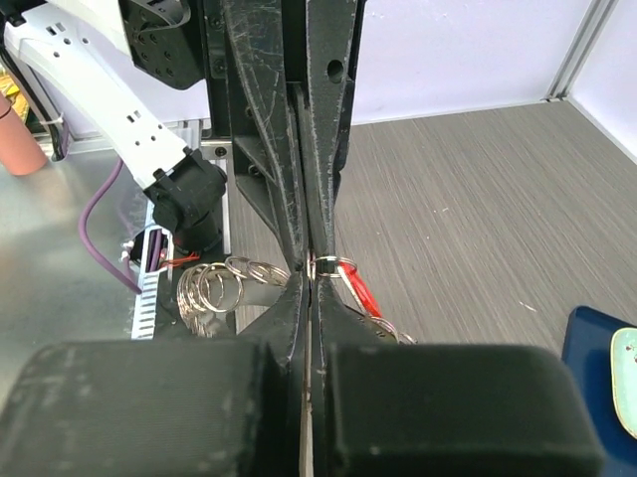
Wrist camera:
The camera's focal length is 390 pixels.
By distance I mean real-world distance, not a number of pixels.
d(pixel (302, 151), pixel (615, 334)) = 47.1 cm
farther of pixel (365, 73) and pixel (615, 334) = pixel (365, 73)
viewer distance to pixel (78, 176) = 65.6 cm
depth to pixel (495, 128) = 73.0 cm
